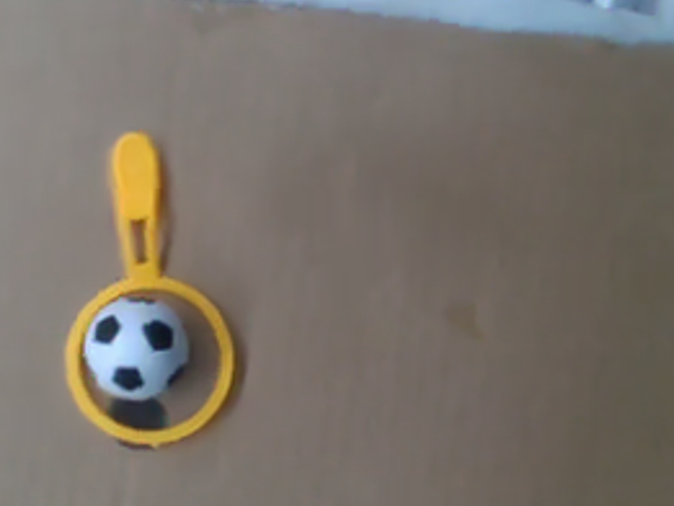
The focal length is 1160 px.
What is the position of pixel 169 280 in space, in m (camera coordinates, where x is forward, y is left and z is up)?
(0.415, 0.060, -0.010)

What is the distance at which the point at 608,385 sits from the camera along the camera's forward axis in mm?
410

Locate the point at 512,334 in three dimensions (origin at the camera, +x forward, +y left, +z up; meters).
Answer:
(0.413, -0.062, -0.029)

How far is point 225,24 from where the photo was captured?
16.92 inches

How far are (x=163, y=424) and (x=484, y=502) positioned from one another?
117 millimetres

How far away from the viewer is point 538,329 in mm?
413

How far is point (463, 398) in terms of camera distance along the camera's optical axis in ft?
1.352

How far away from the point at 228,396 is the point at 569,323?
12.4 cm

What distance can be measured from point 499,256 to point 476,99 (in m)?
0.057

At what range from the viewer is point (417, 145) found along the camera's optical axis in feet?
1.384

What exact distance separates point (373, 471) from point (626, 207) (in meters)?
0.129

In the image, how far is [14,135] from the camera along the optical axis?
1.409 ft

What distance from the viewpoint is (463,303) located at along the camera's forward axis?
415 mm

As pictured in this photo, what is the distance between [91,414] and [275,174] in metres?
0.108

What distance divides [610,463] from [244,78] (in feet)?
0.622

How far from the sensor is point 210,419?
1.356 ft

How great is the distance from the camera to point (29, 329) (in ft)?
1.388

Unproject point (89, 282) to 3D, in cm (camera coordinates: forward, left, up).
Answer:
(42.3, 9.0, -1.1)
